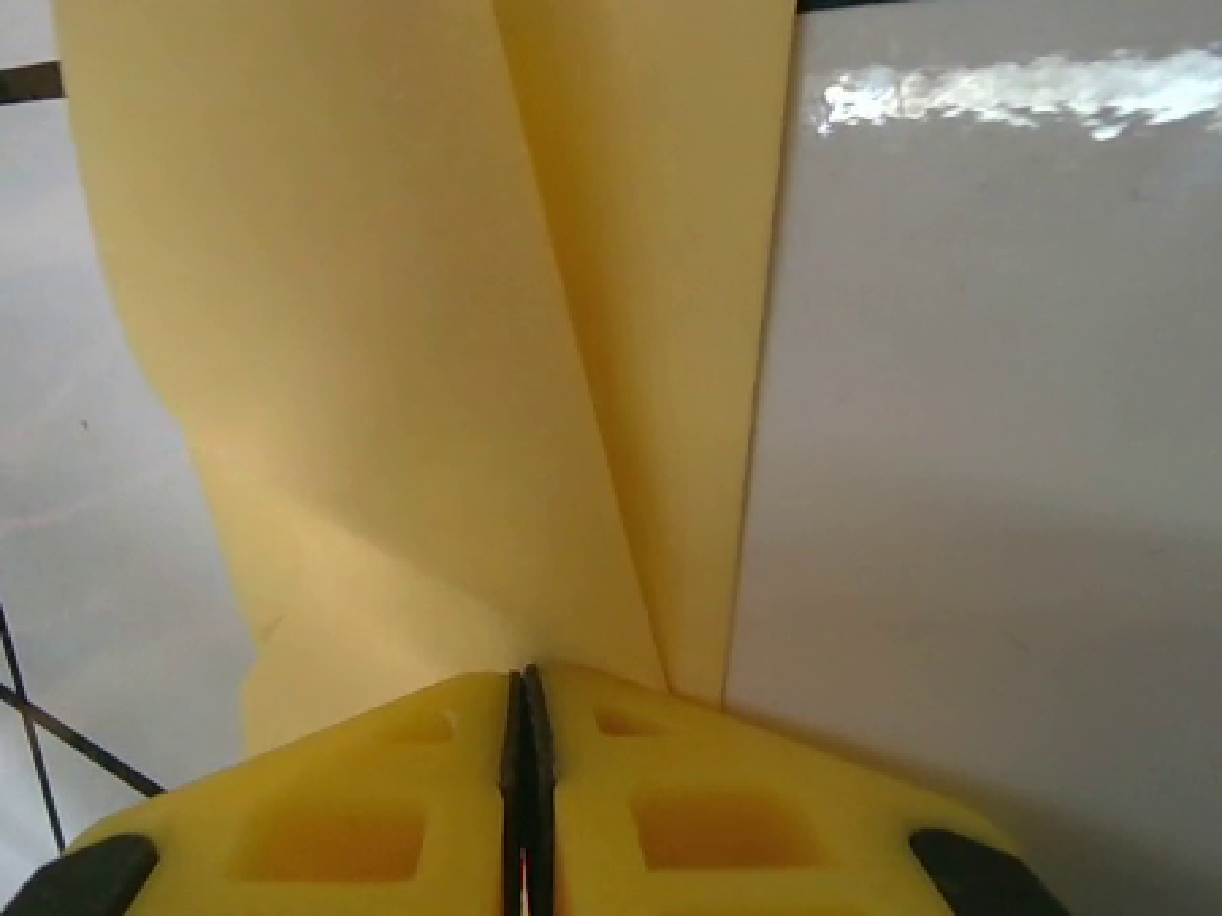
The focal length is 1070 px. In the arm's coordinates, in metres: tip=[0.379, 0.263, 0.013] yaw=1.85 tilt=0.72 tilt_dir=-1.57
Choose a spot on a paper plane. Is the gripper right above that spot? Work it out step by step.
Paper plane: pixel (429, 288)
Spot straight below the gripper: (543, 715)
Gap right in the image ≈ -0.002 m
Gap up in the image ≈ 0.040 m
Image right, in the arm's axes = (cos(yaw), sin(yaw)) = (cos(1.85), sin(1.85)) = (-0.276, 0.961)
Image up, in the arm's axes = (-sin(yaw), cos(yaw)) = (-0.961, -0.276)
Move = gap right × image right + gap up × image up = -0.002 × (-0.276, 0.961) + 0.040 × (-0.961, -0.276) = (-0.038, -0.013) m
New position = tip + move = (0.379, 0.263) + (-0.038, -0.013) = (0.341, 0.250) m
Distance to move = √((-0.038)² + (-0.013)²) = 0.040 m
Lined up (within 0.02 m)? 0.040 ≥ 0.02, so no
